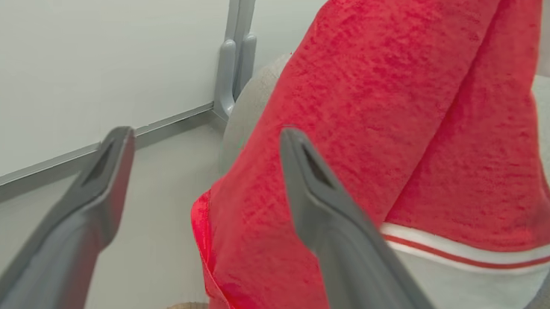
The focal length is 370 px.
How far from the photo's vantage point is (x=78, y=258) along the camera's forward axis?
65 mm

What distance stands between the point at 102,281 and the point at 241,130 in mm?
321

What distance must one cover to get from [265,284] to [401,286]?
0.226m

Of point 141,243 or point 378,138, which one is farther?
point 141,243

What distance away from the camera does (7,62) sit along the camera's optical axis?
1.467 feet

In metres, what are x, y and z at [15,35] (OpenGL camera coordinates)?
(-0.360, 0.166, -0.434)

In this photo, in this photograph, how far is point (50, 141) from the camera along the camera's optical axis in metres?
0.578

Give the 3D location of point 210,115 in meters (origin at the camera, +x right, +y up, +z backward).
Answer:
(-0.158, 0.099, -0.904)

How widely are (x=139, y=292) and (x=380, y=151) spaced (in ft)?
1.565

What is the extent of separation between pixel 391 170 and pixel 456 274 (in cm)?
7.0

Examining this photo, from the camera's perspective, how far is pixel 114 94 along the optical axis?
0.626 meters

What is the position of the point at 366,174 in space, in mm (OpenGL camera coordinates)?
(52, -11, -226)

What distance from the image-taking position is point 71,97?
56.0 centimetres

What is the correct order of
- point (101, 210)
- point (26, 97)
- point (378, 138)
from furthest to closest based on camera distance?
point (26, 97) > point (378, 138) > point (101, 210)

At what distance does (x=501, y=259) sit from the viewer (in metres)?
0.220

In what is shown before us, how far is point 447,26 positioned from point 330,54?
2.42 inches

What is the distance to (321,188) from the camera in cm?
8.7

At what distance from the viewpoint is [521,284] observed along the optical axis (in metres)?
0.229

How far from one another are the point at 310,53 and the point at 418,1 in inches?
2.56

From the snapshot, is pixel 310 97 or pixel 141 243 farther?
pixel 141 243

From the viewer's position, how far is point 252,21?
0.789 metres

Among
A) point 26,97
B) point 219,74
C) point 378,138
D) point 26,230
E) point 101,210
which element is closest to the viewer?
point 101,210
